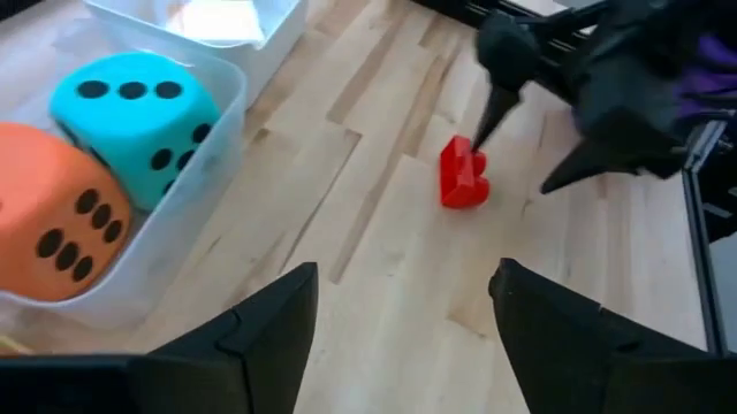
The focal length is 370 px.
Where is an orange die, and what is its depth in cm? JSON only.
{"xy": [65, 207], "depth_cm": 20.1}
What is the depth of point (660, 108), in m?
0.222
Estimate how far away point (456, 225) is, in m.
0.342
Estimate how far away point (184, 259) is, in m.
0.273
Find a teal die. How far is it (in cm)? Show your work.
Location: (134, 109)
Edge pixels: (95, 157), (184, 68)
Span in pixels = sqrt((184 - 95)^2 + (157 - 68)^2) = 126 px
True span ≈ 8.2 cm
Depth = focal length * true span / span in pixels = 370 * 8.2 / 126 = 24.1 cm
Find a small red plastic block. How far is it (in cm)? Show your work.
Location: (464, 185)
Edge pixels: (465, 138), (465, 207)
Span in pixels = 207 - 138 = 69 px
True span ≈ 6.7 cm
Depth = focal length * true span / span in pixels = 370 * 6.7 / 69 = 35.9 cm
